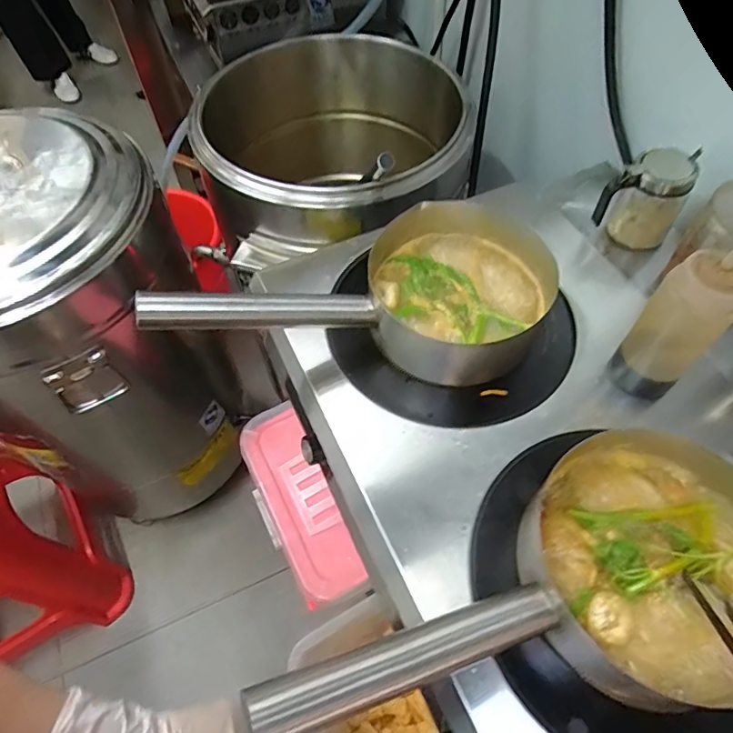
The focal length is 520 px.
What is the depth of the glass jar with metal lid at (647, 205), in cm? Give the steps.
Edges: (674, 147), (619, 246)
Actual span ~ 14.2 cm
Span in the image = sqrt((674 - 619)**2 + (246 - 147)**2) = 113 px
Distance from the camera = focal length * actual span / span in the image = 520 * 14.2 / 113 = 65.3 cm
